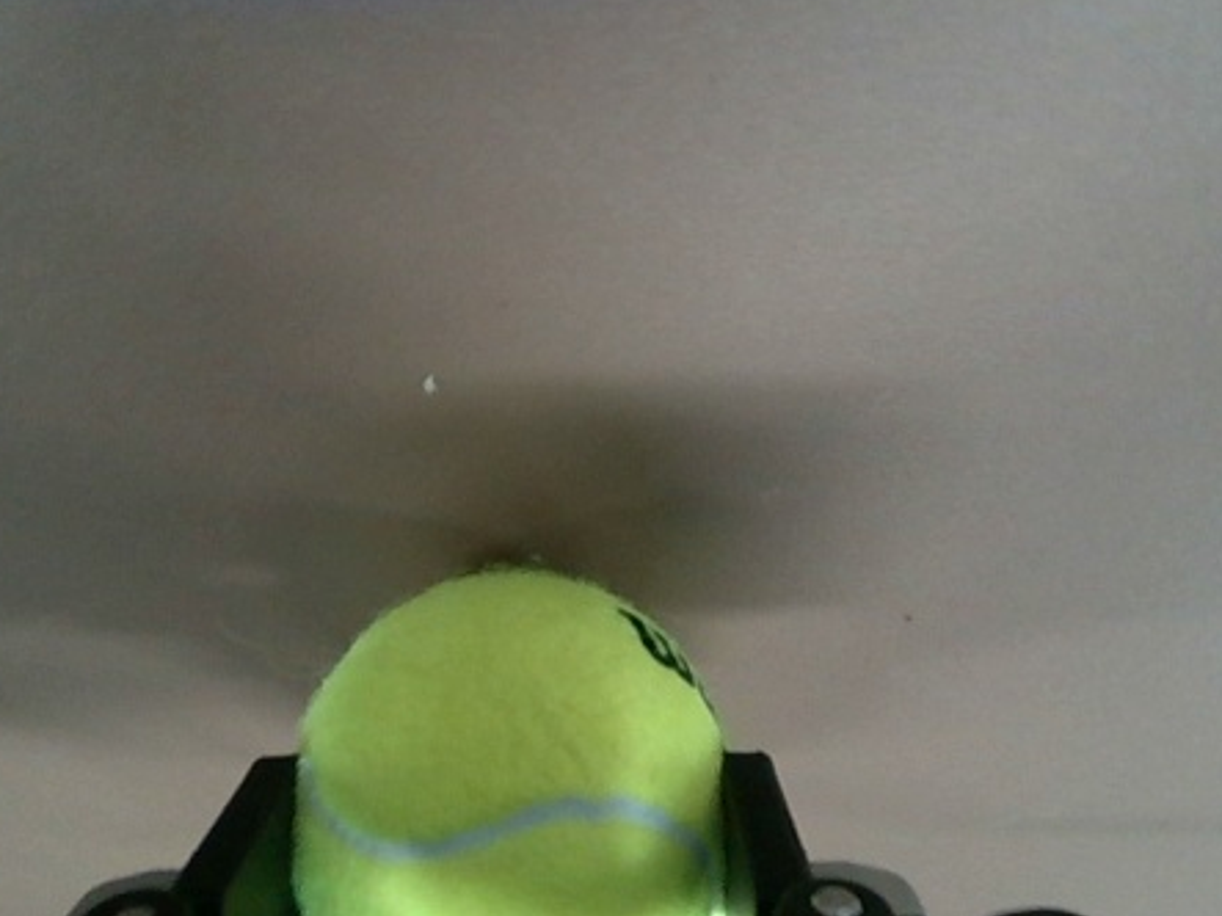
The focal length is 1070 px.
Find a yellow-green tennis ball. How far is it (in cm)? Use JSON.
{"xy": [511, 837], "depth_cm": 12.5}
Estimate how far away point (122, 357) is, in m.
0.141
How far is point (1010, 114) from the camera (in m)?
0.121
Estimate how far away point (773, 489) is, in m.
0.157
